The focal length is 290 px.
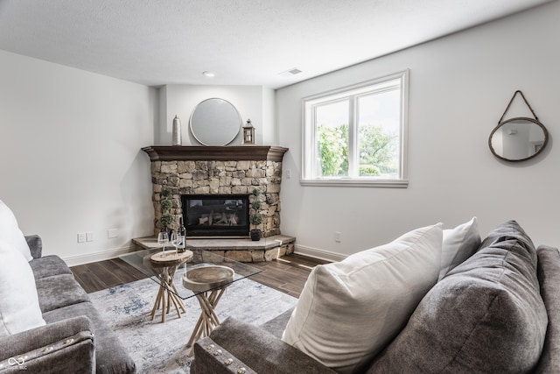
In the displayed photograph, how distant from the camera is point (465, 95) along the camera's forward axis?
2.69 metres

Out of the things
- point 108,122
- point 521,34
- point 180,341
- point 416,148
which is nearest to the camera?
point 180,341

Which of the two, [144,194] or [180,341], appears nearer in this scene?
[180,341]

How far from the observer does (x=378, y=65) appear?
10.8 feet

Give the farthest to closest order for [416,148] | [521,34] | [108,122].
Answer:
1. [108,122]
2. [416,148]
3. [521,34]

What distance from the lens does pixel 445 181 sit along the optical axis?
9.29 ft

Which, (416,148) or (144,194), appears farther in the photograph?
(144,194)

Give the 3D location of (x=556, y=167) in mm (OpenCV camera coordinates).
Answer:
(2140, -149, 2256)

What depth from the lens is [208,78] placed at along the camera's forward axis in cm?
391

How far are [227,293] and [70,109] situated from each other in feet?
9.67

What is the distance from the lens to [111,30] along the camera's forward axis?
104 inches

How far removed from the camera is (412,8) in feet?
7.61

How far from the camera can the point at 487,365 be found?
56 cm

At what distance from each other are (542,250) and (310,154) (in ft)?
9.87

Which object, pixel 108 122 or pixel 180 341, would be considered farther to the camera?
pixel 108 122

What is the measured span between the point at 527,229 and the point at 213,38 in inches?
127

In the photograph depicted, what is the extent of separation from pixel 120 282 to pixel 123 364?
2.34 meters

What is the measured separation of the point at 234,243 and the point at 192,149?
56.1 inches

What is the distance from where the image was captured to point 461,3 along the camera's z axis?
2271mm

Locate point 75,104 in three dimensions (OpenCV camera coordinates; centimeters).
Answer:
(-251, -101, 359)

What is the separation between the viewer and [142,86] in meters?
4.19

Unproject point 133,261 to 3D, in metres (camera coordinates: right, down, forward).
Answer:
(-1.15, 0.58, 2.28)

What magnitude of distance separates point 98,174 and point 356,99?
136 inches
